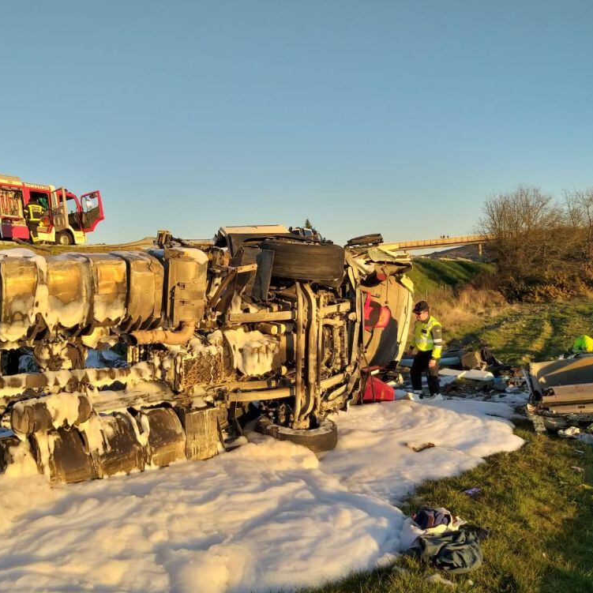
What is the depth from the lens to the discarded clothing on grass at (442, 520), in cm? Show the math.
Opposite edges: (412, 519), (466, 522)
True size across the view ≈ 35.0 cm
Apparent size = √((466 - 412)² + (522 - 519)²) = 54 px
Focal length ≈ 500 px
Depth = focal length × true size / apparent size = 500 × 35.0 / 54 = 324.1 cm
